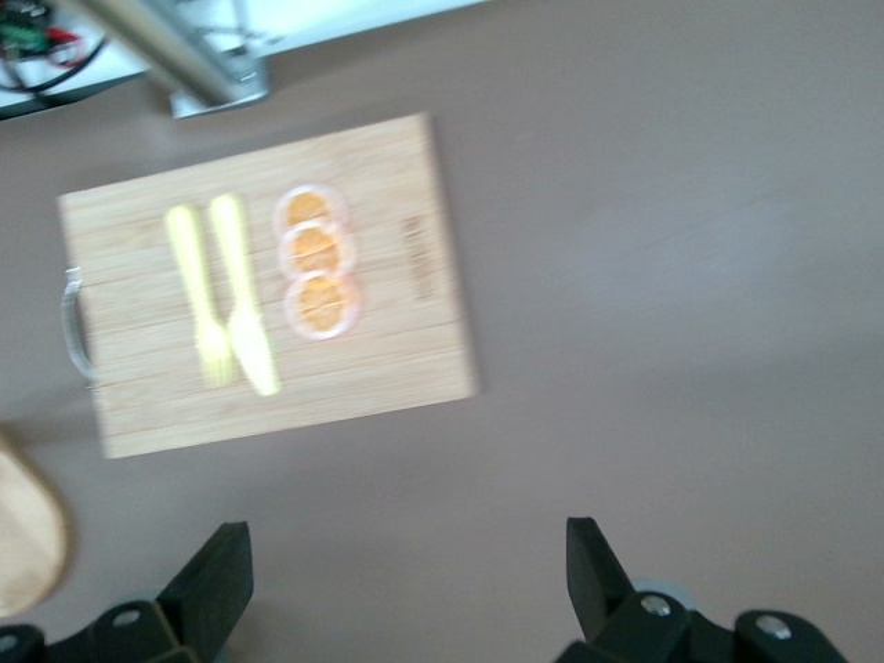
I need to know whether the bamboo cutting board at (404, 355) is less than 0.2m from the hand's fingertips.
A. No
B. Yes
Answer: A.
